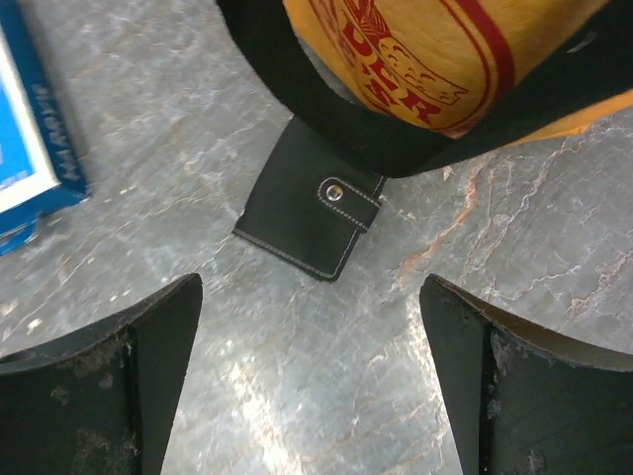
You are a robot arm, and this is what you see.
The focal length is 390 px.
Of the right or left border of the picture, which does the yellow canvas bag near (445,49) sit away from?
Left.
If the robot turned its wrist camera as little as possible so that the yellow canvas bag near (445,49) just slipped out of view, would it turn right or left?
Left.
